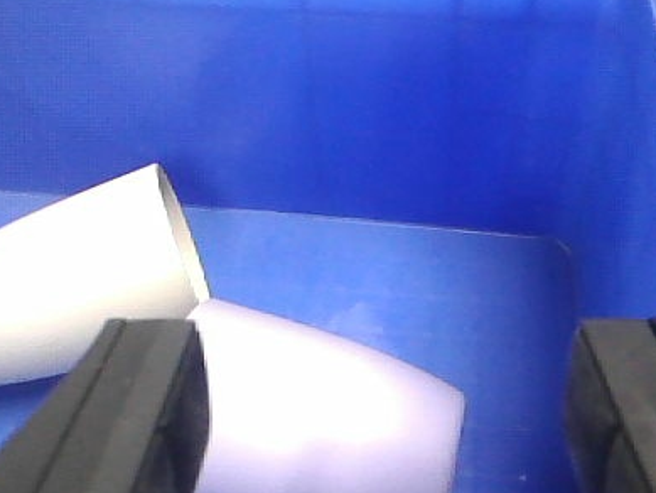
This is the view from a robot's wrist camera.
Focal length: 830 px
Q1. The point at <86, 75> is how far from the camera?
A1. 37.8 centimeters

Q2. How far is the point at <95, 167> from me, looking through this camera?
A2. 42.5 centimeters

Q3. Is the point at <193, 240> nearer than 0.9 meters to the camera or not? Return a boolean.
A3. True

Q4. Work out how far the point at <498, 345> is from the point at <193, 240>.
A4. 15.5 centimeters

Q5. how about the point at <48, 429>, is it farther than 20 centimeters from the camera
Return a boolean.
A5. False

